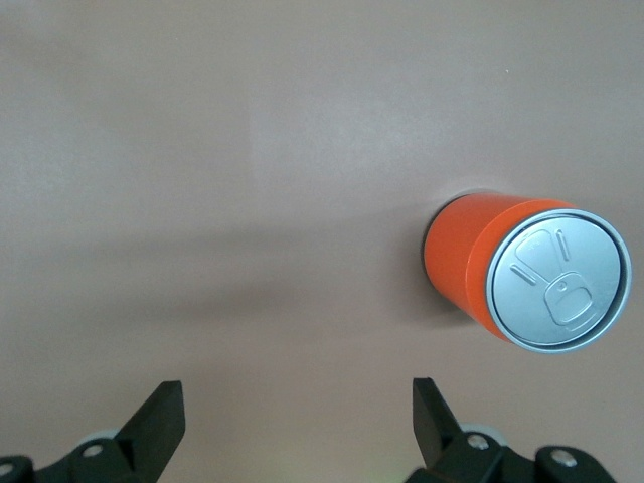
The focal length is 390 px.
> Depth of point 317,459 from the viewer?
Relative to the camera, point 317,459 sits at a depth of 679mm.
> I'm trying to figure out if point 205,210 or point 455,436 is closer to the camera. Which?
The nearer to the camera, of point 205,210 and point 455,436, is point 455,436.
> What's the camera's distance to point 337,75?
Measured from the camera, point 337,75 is 568mm away.
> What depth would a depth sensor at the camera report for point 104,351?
The distance from the camera to point 104,351 is 626mm.
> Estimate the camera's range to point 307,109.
The camera sees point 307,109 at a depth of 575mm.
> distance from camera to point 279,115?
The distance between the camera and point 279,115 comes out to 574mm.
